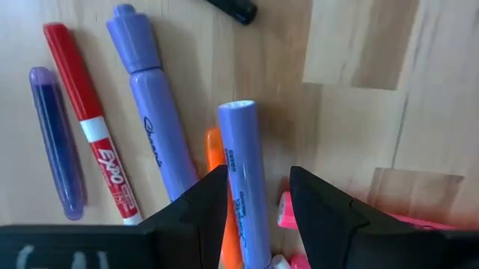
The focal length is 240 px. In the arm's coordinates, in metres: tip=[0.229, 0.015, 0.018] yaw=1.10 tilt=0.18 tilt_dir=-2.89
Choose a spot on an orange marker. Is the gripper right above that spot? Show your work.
Orange marker: at (215, 149)
Where the gripper would land: (264, 173)
Offset right in the image ~ -0.025 m
Offset up in the image ~ 0.009 m
Image right, in the arm's axes = (cos(yaw), sin(yaw)) = (cos(1.10), sin(1.10)) = (0.454, 0.891)
Image up, in the arm's axes = (-sin(yaw), cos(yaw)) = (-0.891, 0.454)
Move = offset right * image right + offset up * image up = -0.025 * (0.454, 0.891) + 0.009 * (-0.891, 0.454) = (-0.019, -0.018) m
Target = tip + move = (0.229, 0.015) + (-0.019, -0.018) = (0.210, -0.003) m
Length of the move = sqrt((-0.019)**2 + (-0.018)**2) = 0.026 m
Lined up (within 0.02 m)? 0.026 >= 0.02, so no
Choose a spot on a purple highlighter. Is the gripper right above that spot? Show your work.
Purple highlighter: at (247, 178)
Where the gripper would land: (264, 173)
Offset right in the image ~ -0.007 m
Offset up in the image ~ -0.001 m
Image right, in the arm's axes = (cos(yaw), sin(yaw)) = (cos(1.10), sin(1.10)) = (0.454, 0.891)
Image up, in the arm's axes = (-sin(yaw), cos(yaw)) = (-0.891, 0.454)
Move = offset right * image right + offset up * image up = -0.007 * (0.454, 0.891) + (-0.001) * (-0.891, 0.454) = (-0.002, -0.007) m
Target = tip + move = (0.229, 0.015) + (-0.002, -0.007) = (0.227, 0.008) m
Length of the move = sqrt((-0.002)**2 + (-0.007)**2) = 0.007 m
Lined up (within 0.02 m)? 0.007 < 0.02, so yes
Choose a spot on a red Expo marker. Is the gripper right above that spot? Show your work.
Red Expo marker: at (90, 131)
Where the gripper would land: (264, 173)
Offset right in the image ~ -0.090 m
Offset up in the image ~ 0.018 m
Image right, in the arm's axes = (cos(yaw), sin(yaw)) = (cos(1.10), sin(1.10)) = (0.454, 0.891)
Image up, in the arm's axes = (-sin(yaw), cos(yaw)) = (-0.891, 0.454)
Move = offset right * image right + offset up * image up = -0.090 * (0.454, 0.891) + 0.018 * (-0.891, 0.454) = (-0.057, -0.072) m
Target = tip + move = (0.229, 0.015) + (-0.057, -0.072) = (0.172, -0.057) m
Length of the move = sqrt((-0.057)**2 + (-0.072)**2) = 0.092 m
Lined up (within 0.02 m)? 0.092 >= 0.02, so no
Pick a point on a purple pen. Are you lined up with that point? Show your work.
Purple pen: at (54, 142)
Where the gripper would land: (264, 173)
Offset right in the image ~ -0.113 m
Offset up in the image ~ 0.012 m
Image right, in the arm's axes = (cos(yaw), sin(yaw)) = (cos(1.10), sin(1.10)) = (0.454, 0.891)
Image up, in the arm's axes = (-sin(yaw), cos(yaw)) = (-0.891, 0.454)
Move = offset right * image right + offset up * image up = -0.113 * (0.454, 0.891) + 0.012 * (-0.891, 0.454) = (-0.062, -0.095) m
Target = tip + move = (0.229, 0.015) + (-0.062, -0.095) = (0.167, -0.080) m
Length of the move = sqrt((-0.062)**2 + (-0.095)**2) = 0.113 m
Lined up (within 0.02 m)? 0.113 >= 0.02, so no
